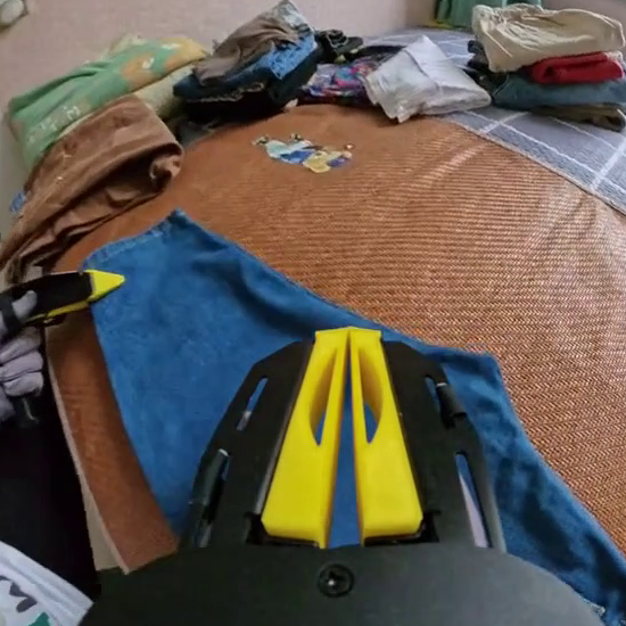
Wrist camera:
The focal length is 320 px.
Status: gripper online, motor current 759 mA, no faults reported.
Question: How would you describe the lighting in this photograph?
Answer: The scene is lit evenly enough for the objects to be clearly visible, with a soft sheen on part of the surface.

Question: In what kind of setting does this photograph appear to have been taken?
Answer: The photograph appears to have been taken indoors, at a bed or similar broad surface with clothing and fabrics placed on it.

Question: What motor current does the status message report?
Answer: The status message reports a motor current of 759 mA.

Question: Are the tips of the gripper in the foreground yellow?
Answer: Yes, the tips of the gripper in the foreground are yellow.

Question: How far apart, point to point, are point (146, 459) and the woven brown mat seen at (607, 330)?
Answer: It comes to 60.4 centimeters.

